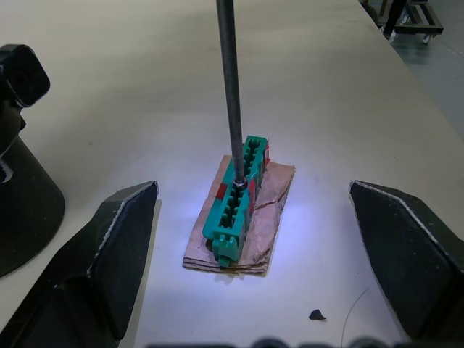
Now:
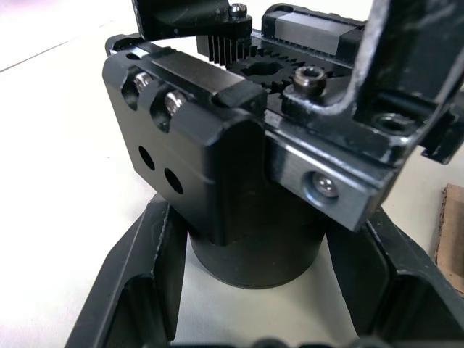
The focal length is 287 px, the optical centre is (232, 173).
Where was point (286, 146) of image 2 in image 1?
out of view
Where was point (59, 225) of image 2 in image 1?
out of view
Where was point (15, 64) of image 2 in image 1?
out of view
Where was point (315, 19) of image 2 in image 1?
out of view
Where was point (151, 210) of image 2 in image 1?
on the gripper
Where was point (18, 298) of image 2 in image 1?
out of view
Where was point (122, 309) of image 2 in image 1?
on the gripper
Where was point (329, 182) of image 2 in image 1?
out of view
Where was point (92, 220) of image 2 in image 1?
out of view
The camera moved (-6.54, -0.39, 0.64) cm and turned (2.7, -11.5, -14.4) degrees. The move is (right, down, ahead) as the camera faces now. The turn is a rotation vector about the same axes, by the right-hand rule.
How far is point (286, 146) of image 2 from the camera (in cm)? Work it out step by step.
Same point in image 1: out of view, so can't triangulate
Depth by eye ≈ 5.1 cm
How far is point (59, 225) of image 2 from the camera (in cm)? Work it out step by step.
Same point in image 1: out of view, so can't triangulate
Depth by eye ≈ 10.7 cm
